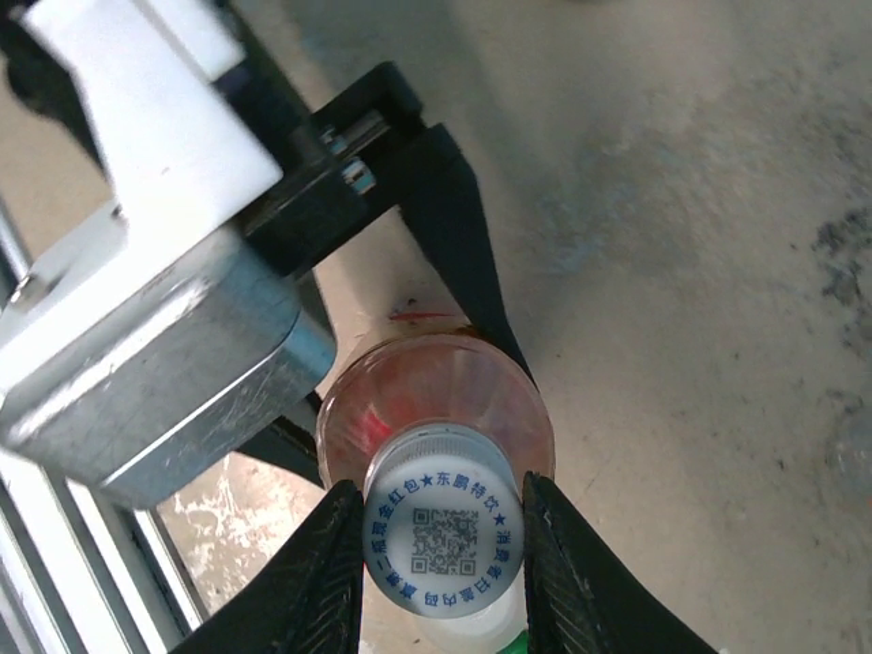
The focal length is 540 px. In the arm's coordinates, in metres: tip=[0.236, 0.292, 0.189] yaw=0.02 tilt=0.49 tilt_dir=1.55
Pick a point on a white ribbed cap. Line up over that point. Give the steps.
White ribbed cap: pixel (443, 518)
Spot straight below the gripper: (444, 505)
Error right in the picture ≈ 0.000 m
Error up in the picture ≈ 0.000 m
Picture right, in the arm's axes = (cos(yaw), sin(yaw)) = (cos(0.02), sin(0.02)) = (1.000, 0.020)
Picture up, in the arm's axes = (-sin(yaw), cos(yaw)) = (-0.020, 1.000)
Move = error right × picture right + error up × picture up = 0.000 × (1.000, 0.020) + 0.000 × (-0.020, 1.000) = (0.000, 0.000) m
Target = tip + move = (0.236, 0.292) + (0.000, 0.000) = (0.236, 0.292) m
Distance to move = √(0.000² + 0.000²) = 0.000 m
Already lined up (within 0.02 m)? 0.000 < 0.02, so yes
